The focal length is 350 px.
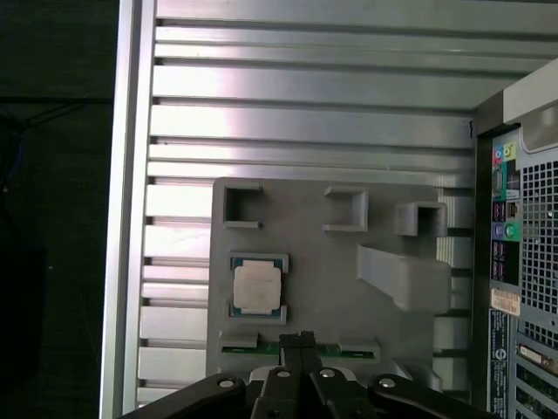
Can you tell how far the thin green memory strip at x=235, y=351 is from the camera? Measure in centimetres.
30.8

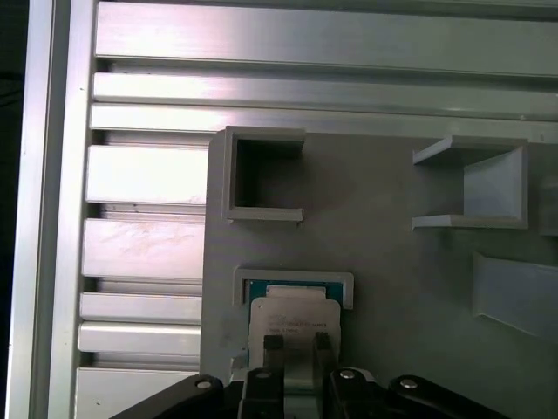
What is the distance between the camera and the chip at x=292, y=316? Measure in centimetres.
15.8

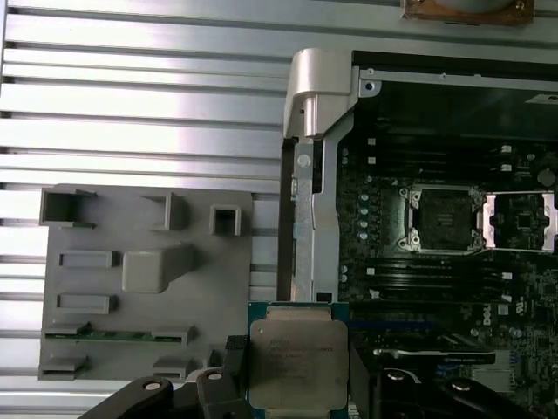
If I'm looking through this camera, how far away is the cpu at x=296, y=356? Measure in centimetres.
14.9

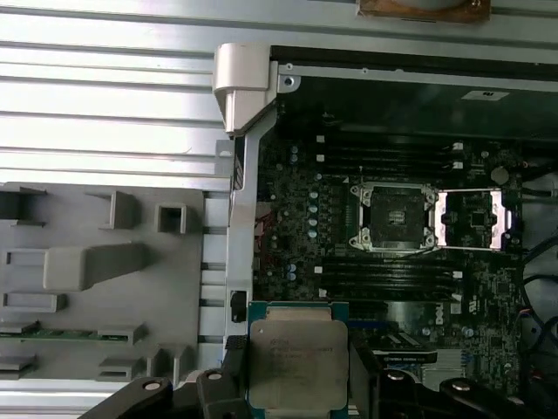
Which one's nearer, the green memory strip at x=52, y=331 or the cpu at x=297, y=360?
cpu

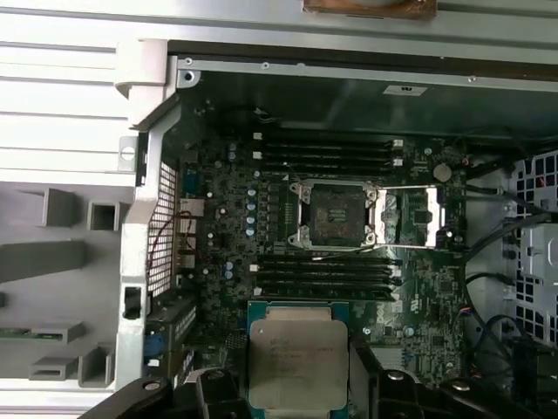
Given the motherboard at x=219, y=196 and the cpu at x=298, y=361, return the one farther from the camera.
motherboard

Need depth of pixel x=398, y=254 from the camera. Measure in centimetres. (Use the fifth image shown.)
37.1

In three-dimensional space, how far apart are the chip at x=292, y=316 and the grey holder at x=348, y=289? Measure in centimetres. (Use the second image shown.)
3.1

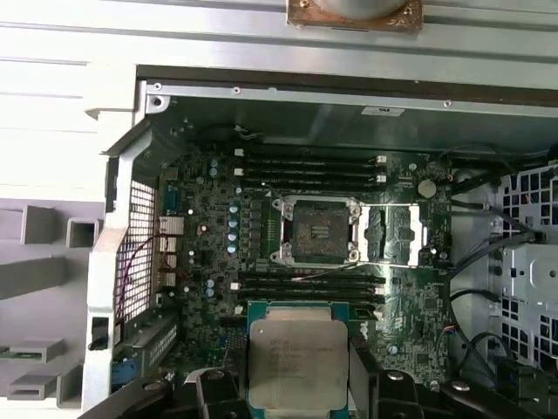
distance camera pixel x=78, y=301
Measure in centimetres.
36.7

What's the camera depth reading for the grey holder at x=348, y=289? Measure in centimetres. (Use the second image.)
16.7

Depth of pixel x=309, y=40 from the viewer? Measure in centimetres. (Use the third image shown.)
40.3

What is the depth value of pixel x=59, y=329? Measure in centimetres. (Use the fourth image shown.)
36.6

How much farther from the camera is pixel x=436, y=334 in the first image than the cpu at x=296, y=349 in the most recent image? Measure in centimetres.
18.9

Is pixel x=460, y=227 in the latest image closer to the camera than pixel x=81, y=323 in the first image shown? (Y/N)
Y

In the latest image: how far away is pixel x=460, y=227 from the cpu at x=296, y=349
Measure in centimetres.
31.4

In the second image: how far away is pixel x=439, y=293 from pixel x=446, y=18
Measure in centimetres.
15.2

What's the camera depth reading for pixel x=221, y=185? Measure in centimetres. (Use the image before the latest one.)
36.6

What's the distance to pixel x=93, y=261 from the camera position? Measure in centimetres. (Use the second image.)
18.6

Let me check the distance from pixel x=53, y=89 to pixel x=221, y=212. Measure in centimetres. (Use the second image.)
11.6

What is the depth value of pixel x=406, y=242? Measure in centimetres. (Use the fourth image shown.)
37.1

